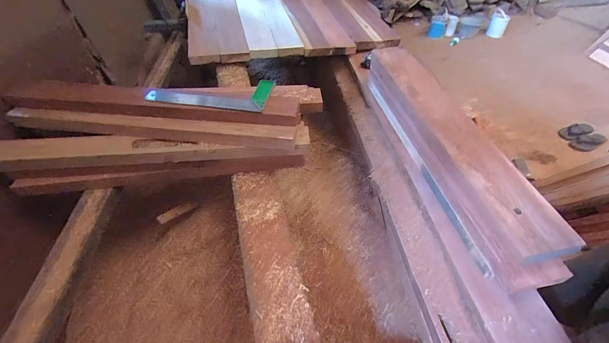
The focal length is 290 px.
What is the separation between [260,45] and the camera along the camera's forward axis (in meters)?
1.330

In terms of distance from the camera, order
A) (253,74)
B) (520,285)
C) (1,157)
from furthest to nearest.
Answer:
(253,74), (1,157), (520,285)

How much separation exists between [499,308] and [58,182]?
1005mm

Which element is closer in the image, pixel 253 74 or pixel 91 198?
pixel 91 198

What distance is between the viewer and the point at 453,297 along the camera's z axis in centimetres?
62.1

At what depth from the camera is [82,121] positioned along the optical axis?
722 mm

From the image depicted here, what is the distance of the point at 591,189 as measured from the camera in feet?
4.136

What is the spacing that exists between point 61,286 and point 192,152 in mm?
367

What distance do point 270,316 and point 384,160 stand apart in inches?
21.77

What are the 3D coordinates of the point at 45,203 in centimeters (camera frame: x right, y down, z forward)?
(-66.7, 8.3, 75.4)

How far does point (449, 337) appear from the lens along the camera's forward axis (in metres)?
0.596

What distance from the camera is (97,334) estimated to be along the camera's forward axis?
0.851 m

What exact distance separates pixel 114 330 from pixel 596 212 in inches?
72.86

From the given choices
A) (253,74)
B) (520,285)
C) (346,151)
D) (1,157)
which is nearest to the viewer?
(520,285)

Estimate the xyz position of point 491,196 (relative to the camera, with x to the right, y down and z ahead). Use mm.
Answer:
(356, 47, 559)

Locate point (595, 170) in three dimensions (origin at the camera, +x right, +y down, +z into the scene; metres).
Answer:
(1.245, -0.005, 1.253)

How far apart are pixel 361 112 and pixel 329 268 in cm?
56.7

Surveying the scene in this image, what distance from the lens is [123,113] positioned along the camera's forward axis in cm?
72.4

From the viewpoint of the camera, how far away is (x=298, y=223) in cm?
91.2

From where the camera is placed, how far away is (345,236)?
36.35 inches

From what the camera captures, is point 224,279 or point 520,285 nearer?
point 520,285

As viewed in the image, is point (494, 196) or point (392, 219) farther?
point (392, 219)

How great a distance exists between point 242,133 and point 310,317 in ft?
1.374
